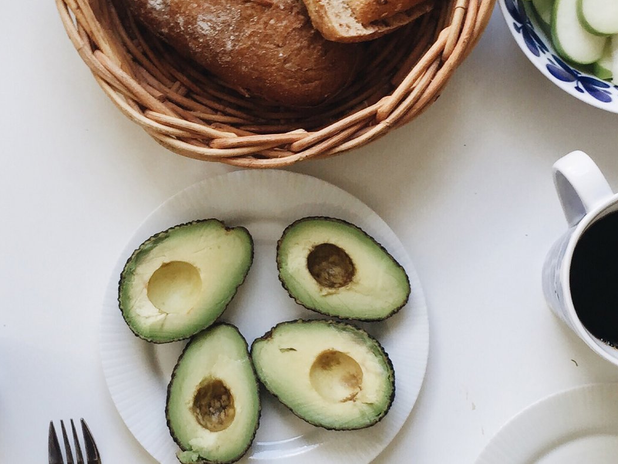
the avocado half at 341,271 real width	5.0 cm.
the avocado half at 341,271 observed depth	52.5 cm.
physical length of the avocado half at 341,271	7.7 cm.
